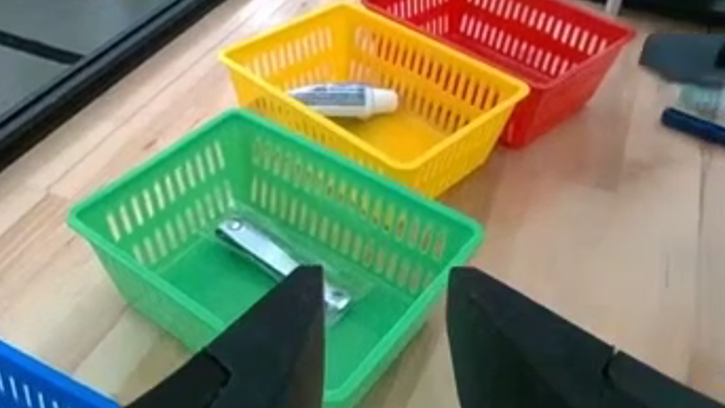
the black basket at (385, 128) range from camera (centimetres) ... Not in this picture.
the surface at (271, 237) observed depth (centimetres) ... 35.5
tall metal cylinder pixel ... Tall metal cylinder not visible.
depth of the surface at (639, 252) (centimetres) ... 37.9
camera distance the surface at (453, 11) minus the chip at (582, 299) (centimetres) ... Not in frame.
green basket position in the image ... (282, 229)
